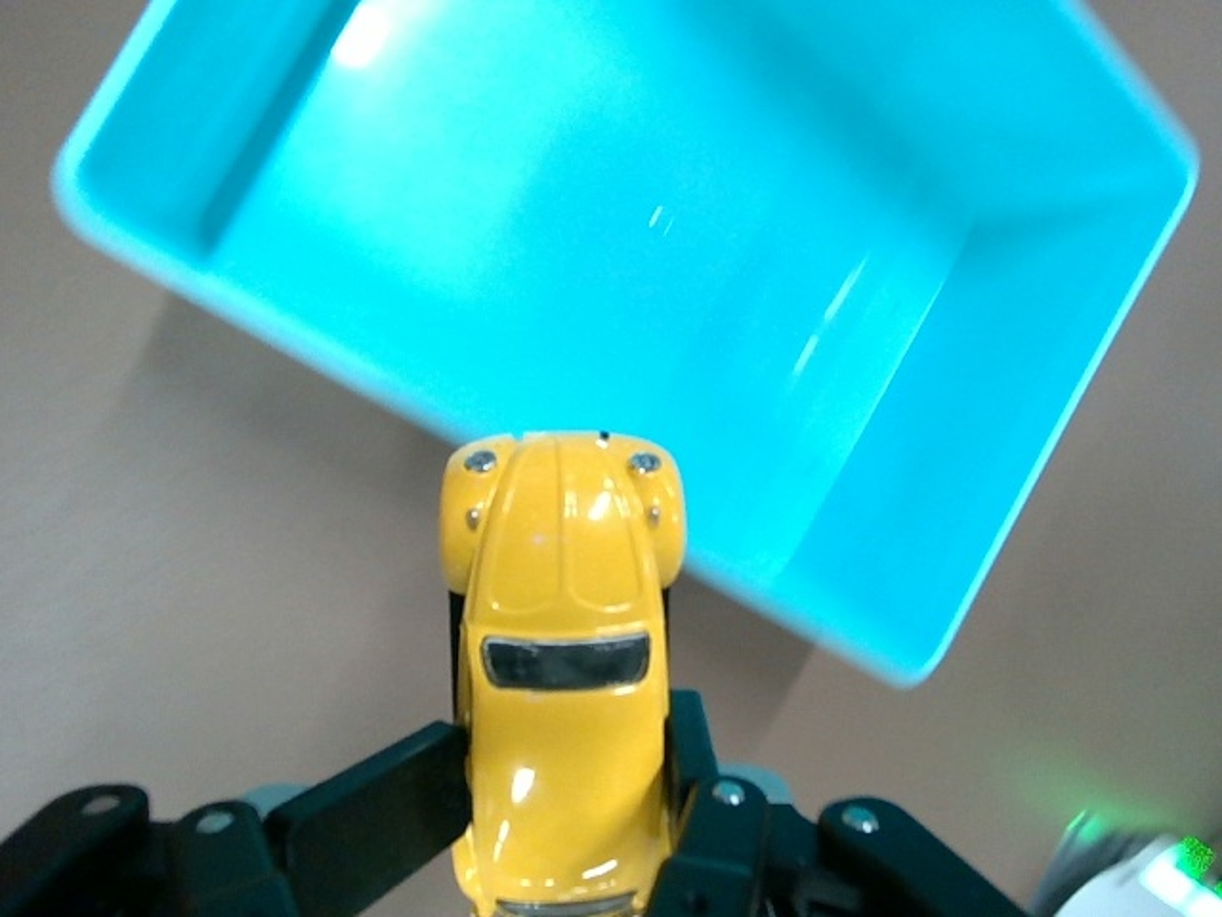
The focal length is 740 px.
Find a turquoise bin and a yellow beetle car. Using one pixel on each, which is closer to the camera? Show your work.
Turquoise bin: pixel (573, 247), depth ≈ 32.1 cm
Yellow beetle car: pixel (560, 650), depth ≈ 12.9 cm
Depths: 12.9 < 32.1
Closer to the camera: yellow beetle car
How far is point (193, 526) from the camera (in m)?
0.29
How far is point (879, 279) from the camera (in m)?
0.38
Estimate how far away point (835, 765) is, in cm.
41.9
